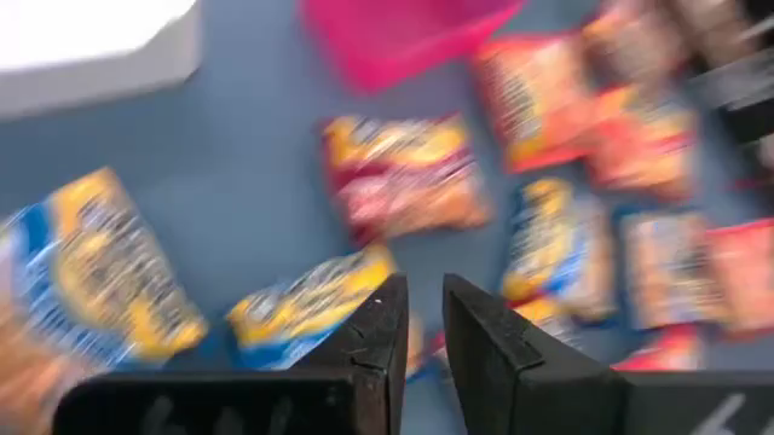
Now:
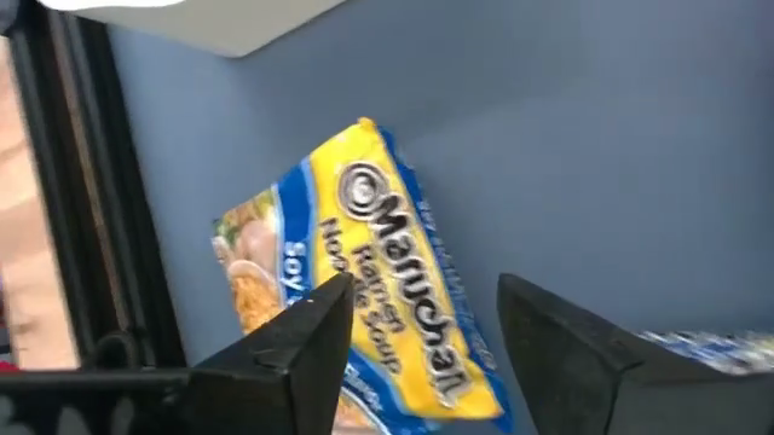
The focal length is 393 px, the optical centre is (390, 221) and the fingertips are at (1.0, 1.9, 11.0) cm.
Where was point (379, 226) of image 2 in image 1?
[115, 233]
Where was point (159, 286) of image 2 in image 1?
out of view
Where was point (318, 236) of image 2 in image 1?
[64, 237]
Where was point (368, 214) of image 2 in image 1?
[106, 227]
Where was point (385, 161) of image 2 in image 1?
[117, 196]
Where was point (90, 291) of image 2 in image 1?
out of view
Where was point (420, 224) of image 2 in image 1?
[147, 231]
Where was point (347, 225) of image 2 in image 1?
[90, 233]
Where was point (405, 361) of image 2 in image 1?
[138, 320]
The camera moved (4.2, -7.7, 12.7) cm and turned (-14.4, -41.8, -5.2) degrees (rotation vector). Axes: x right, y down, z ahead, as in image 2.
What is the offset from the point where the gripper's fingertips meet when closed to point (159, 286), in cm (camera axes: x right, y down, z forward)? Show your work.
Match in image 1: out of view, so can't triangulate
Estimated depth ≈ 23.4 cm
Right of the camera ≈ -13.9 cm
Down from the camera ≈ 4.0 cm
From the fingertips = (right, down, depth) − fingertips = (-13.9, 4.0, 23.4) − (1.0, 1.9, 11.0) = (-14.9, 2.1, 12.4) cm
Would closing now pinch that exact spot? no
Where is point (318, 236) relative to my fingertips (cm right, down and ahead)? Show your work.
Match in image 1: (64, 237)
Lens distortion: small
Without the rotation = (64, 237) rotated by (14.4, 41.8, 5.2) degrees = (406, 129)
Shift in y = 129 − 236 = -107 px
Pixels from centre = 129 − 221 = -92 px
Depth = (focal length × move down − pixels from centre × move ahead) ÷ shift = (393 × (-7.7) − (-92) × 12.7) ÷ (-107) = (-3026.1 − (-1168.4)) ÷ (-107) = -1857.7 ÷ (-107) = 17.4 cm
Right of the camera = (x − centre x) × depth ÷ focal length = (318 − 390) × 17.4 ÷ 393 = -3.2 cm
Down from the camera = (y − centre y) × depth ÷ focal length = (236 − 221) × 17.4 ÷ 393 = 0.7 cm
From the fingertips = (right, down, depth) − fingertips = (-3.2, 0.7, 17.4) − (1.0, 1.9, 11.0) = (-4.2, -1.2, 6.4) cm
Would closing now pinch that exact spot? no
